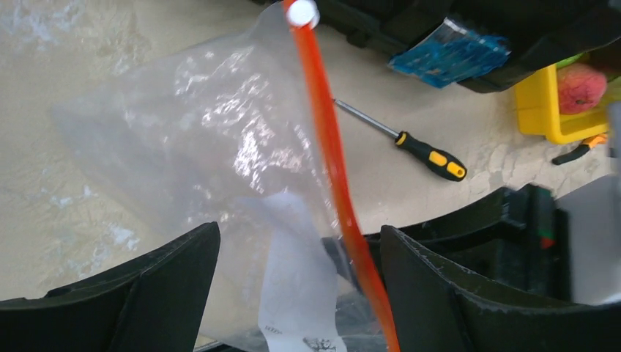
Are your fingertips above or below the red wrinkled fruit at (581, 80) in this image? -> The fingertips appear below the red wrinkled fruit at (581, 80) in the image.
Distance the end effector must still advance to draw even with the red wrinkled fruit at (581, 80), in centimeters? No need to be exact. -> The red wrinkled fruit at (581, 80): 26cm.
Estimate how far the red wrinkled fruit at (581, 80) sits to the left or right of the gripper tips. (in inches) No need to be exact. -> Estimate: 13in right.
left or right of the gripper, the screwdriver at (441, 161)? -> Pretty sure it's right.
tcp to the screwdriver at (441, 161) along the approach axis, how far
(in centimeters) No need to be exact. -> Roughly 19cm.
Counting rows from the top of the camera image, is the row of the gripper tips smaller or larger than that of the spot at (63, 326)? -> The row number is smaller for the gripper tips.
